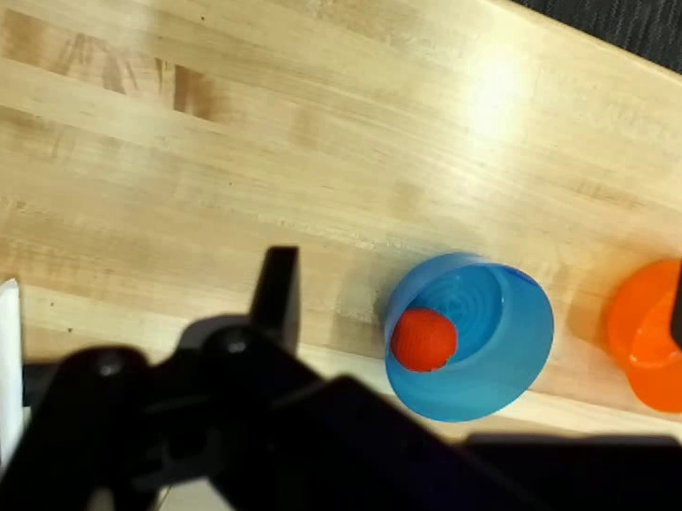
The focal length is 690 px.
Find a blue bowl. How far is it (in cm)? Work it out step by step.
Pixel: (508, 364)
Edges: (384, 338), (553, 338)
Size in pixels = 553 - 384 = 169 px
True size ≈ 11.8 cm
Depth = focal length * true size / size in pixels = 690 * 11.8 / 169 = 48.2 cm
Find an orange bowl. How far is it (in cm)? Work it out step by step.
Pixel: (668, 388)
Edges: (632, 272), (671, 413)
Size in pixels = sqrt((671 - 632)^2 + (413 - 272)^2) = 146 px
True size ≈ 11.3 cm
Depth = focal length * true size / size in pixels = 690 * 11.3 / 146 = 53.4 cm
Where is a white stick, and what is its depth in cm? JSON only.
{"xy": [7, 359], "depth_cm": 41.9}
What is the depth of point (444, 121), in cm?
45.0
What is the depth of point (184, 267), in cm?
43.7
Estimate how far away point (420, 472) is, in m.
0.080
